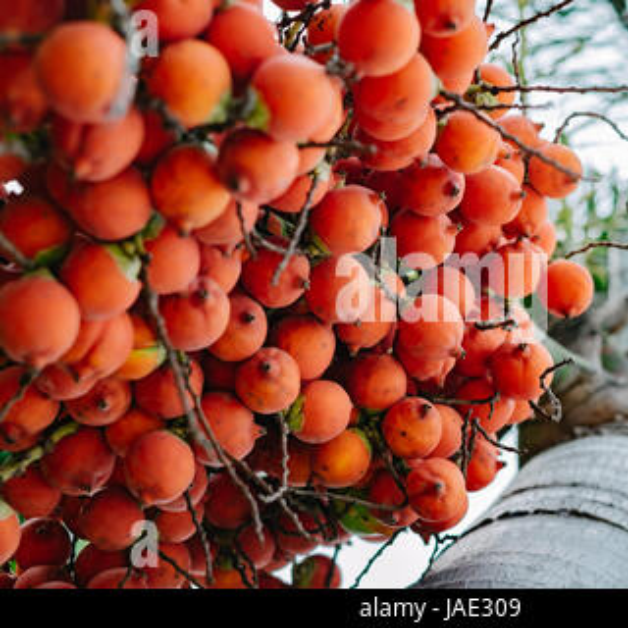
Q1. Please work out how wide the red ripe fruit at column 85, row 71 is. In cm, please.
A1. approx. 2.7 centimeters

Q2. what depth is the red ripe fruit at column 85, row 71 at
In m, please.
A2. approx. 0.427 meters

